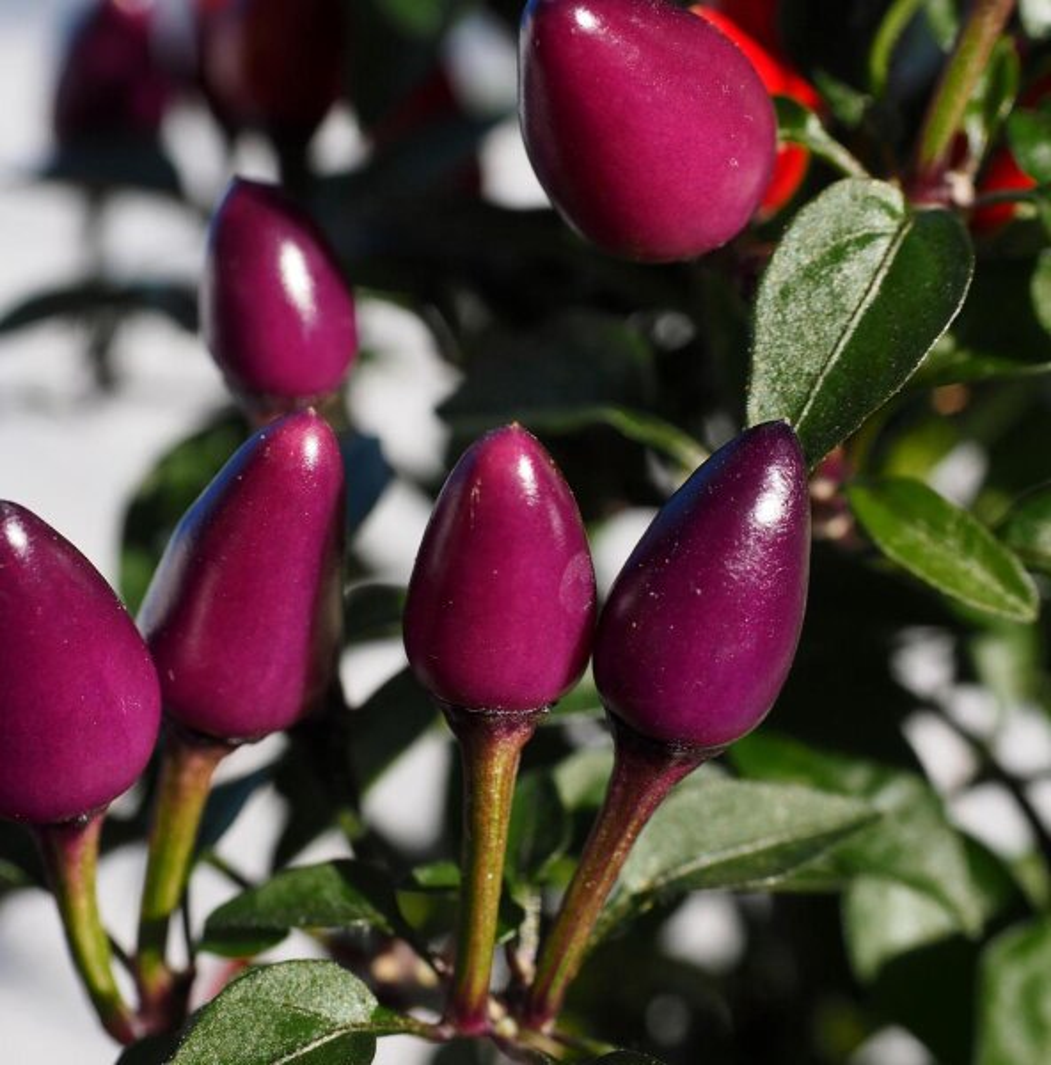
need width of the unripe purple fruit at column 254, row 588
1.2 centimeters.
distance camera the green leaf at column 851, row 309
18.0 centimeters.
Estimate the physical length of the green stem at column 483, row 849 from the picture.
2.2 centimeters.
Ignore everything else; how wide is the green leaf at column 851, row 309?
1.2 centimeters.
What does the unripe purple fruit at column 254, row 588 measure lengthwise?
2.2 centimeters.
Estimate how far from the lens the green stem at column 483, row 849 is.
18.1 centimeters.
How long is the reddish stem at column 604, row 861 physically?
2.1 centimeters.
